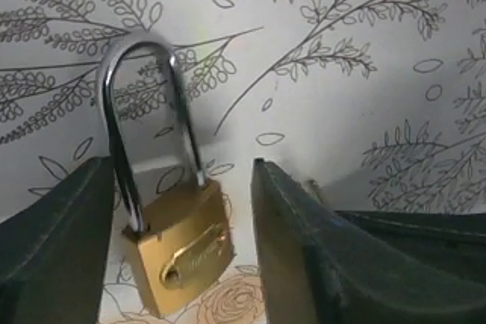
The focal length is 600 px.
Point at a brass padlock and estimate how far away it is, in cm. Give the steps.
Position in the image: (179, 250)
Edges: (117, 180), (202, 163)
Apparent size = √((202 − 117)² + (180 − 163)²) = 87 px
True size ≈ 2.4 cm
Distance = focal length × true size / apparent size = 600 × 2.4 / 87 = 16.6 cm
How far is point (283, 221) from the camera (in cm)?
11.0
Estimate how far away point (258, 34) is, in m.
0.151
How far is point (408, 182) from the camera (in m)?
0.201
